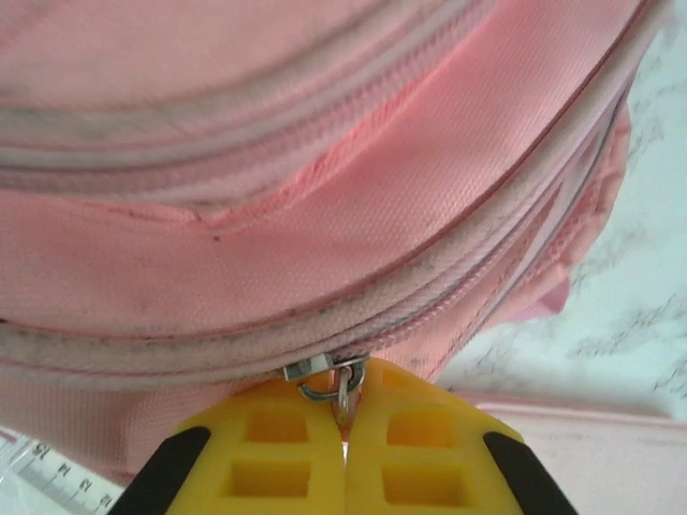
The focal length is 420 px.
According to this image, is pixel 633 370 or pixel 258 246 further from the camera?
pixel 633 370

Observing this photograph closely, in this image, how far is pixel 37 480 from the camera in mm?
151

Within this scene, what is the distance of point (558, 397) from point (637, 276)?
0.334ft

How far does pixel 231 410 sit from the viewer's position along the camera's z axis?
0.227 ft

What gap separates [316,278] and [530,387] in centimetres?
20.1

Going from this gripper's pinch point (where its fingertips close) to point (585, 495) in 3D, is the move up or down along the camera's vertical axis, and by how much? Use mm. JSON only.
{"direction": "down", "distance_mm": 109}

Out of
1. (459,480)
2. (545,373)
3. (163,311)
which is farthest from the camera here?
(545,373)

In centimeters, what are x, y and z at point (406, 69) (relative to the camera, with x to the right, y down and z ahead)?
(1.6, -4.7, 10.4)

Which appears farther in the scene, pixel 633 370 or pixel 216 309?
pixel 633 370

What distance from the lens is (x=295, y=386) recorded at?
0.253 ft

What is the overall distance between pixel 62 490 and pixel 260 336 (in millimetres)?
133

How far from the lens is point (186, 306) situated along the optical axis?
83mm

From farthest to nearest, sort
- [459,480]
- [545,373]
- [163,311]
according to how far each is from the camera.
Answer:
[545,373] > [163,311] > [459,480]

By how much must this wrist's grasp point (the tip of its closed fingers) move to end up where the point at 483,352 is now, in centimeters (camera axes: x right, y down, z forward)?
(7.6, 2.2, 13.1)

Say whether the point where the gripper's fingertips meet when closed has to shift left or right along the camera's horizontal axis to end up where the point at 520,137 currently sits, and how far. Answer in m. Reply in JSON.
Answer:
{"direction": "right", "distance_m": 0.042}

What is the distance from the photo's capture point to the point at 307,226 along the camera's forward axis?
0.09 metres

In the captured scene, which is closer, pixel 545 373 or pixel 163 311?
pixel 163 311

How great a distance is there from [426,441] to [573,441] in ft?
0.71

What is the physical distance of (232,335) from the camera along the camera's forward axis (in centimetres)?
8.3

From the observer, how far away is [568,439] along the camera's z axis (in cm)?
23.5

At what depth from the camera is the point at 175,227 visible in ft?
0.30

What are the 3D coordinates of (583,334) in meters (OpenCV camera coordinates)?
(0.149, 0.048, 0.254)

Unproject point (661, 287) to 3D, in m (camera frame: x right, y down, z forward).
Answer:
(0.220, 0.021, 0.283)

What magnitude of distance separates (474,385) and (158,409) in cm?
17.9

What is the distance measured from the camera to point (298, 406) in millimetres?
72

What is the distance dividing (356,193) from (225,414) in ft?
0.18

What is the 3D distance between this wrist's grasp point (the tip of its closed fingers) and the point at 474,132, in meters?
0.07
